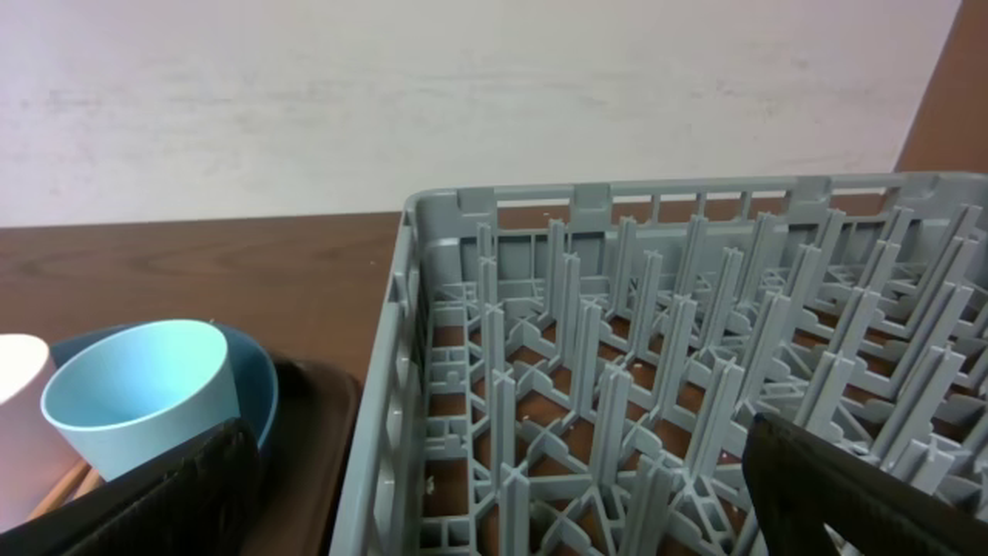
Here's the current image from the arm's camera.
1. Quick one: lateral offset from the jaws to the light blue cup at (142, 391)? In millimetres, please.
left 189mm
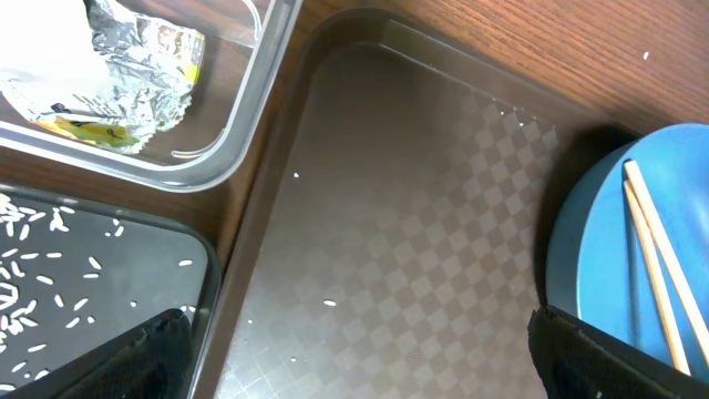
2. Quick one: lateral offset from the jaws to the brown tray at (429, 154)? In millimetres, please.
right 47mm
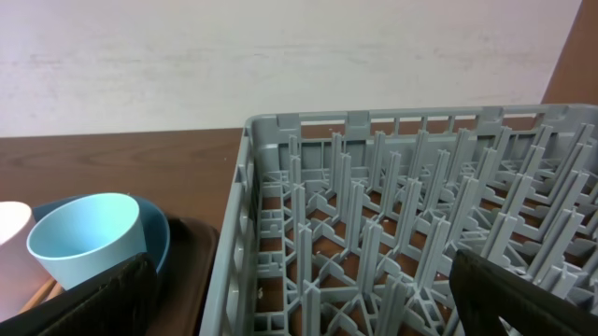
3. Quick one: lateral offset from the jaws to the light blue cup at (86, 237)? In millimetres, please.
left 189mm
